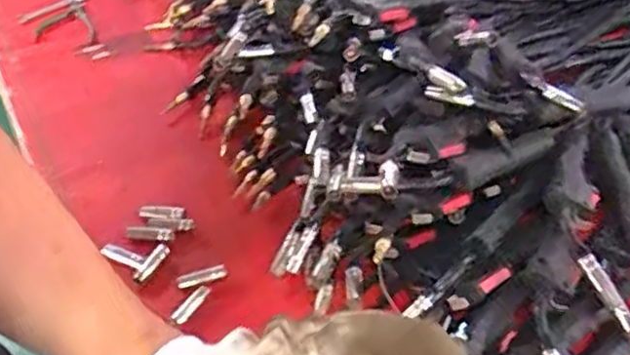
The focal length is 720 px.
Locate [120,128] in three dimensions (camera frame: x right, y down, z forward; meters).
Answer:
(-0.294, -0.074, 1.089)

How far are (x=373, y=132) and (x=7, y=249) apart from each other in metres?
0.46

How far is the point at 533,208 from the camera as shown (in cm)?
71.4

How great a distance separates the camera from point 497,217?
0.73 metres

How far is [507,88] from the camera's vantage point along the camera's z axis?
840 millimetres

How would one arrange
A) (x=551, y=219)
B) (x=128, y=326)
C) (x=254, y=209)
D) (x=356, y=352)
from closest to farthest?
(x=356, y=352) → (x=128, y=326) → (x=551, y=219) → (x=254, y=209)

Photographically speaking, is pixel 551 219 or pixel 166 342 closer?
pixel 166 342

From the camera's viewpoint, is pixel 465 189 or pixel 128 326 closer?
pixel 128 326

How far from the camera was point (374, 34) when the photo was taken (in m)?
0.89

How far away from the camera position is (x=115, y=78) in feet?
3.64

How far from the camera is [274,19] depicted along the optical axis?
0.93 m

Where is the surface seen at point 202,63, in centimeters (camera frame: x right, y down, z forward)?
(-16.5, -16.7, 105.6)

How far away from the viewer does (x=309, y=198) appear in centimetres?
80.0

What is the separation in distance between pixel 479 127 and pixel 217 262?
32.7 cm

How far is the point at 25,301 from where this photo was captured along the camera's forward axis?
0.42 meters

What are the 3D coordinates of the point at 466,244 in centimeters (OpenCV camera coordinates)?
(15.5, 6.8, 73.0)

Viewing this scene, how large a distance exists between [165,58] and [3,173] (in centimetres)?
70.0

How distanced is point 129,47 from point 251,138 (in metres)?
0.32

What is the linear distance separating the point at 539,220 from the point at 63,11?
0.86m

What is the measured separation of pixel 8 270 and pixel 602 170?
2.043 ft

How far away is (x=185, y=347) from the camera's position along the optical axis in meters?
0.41

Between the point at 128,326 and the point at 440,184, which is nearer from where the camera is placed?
the point at 128,326

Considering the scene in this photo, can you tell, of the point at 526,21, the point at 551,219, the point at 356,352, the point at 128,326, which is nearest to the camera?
the point at 356,352
